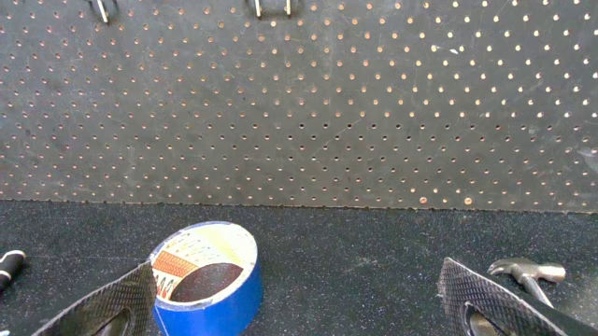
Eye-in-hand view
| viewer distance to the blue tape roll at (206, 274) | 11.4 inches. |
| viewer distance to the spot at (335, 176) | 13.9 inches. |
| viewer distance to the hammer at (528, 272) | 10.4 inches. |
